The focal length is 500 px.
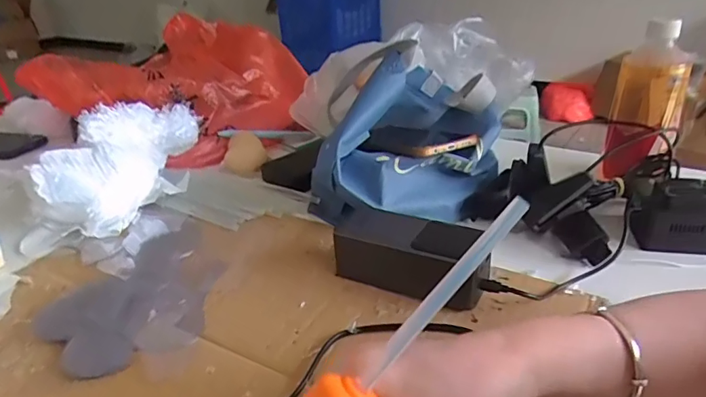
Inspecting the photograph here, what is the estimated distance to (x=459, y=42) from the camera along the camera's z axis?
2.200 feet

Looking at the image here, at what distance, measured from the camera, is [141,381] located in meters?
0.36

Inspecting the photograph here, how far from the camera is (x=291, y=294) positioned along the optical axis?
447mm

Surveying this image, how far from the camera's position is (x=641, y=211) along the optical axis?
471mm

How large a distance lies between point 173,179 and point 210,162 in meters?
0.10

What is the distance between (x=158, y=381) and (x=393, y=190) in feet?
0.91

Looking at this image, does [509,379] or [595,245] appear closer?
[509,379]

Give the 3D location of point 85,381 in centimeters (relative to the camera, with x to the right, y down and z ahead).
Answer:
(-19.5, 13.3, 36.7)

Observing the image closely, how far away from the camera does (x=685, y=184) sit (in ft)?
1.54

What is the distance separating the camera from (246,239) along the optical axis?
0.53m

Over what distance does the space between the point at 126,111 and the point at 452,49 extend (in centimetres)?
43.9

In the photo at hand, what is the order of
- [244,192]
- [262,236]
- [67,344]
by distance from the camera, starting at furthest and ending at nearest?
1. [244,192]
2. [262,236]
3. [67,344]

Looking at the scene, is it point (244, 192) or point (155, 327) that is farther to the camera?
point (244, 192)

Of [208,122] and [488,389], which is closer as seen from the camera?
[488,389]

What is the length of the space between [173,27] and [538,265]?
82.4 cm

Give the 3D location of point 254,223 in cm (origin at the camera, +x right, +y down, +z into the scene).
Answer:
(-10.8, 2.8, 55.4)

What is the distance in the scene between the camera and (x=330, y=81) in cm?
77.8

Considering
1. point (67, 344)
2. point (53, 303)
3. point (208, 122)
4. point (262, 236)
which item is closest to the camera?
point (67, 344)

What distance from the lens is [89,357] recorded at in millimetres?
386

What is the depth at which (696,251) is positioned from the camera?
0.47m

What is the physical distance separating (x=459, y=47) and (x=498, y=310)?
39.2 centimetres

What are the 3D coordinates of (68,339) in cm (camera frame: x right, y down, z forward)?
(-22.8, 11.3, 40.3)

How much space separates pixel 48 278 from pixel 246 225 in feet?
0.65
